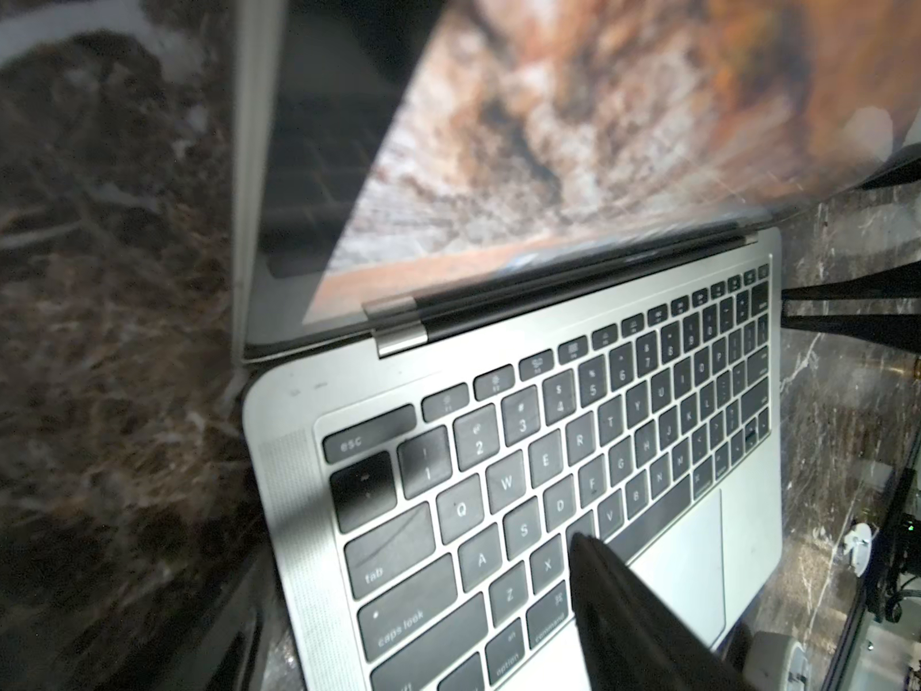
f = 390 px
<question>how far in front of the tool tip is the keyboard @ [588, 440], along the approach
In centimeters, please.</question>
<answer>The keyboard @ [588, 440] is 5.5 centimeters ahead.</answer>
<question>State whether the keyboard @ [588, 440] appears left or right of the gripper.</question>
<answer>I'm going with right.</answer>
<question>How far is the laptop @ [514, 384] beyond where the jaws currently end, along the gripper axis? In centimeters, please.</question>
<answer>Roughly 4.7 centimeters.</answer>
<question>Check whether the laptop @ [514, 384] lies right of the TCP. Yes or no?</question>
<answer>yes</answer>
